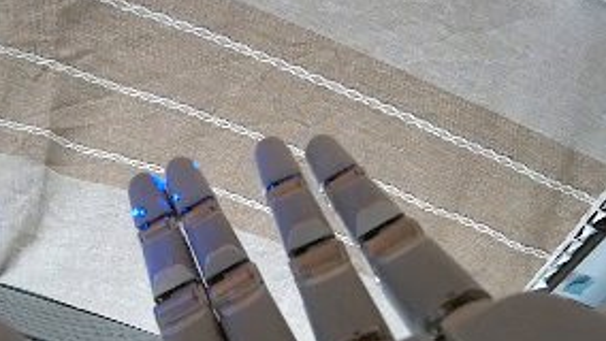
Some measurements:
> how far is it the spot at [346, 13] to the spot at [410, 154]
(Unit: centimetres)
I get 23.1 centimeters.
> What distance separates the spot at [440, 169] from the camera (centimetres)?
Approximately 83.9 centimeters.
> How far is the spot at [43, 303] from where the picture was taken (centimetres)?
Depth: 167.7 centimeters.
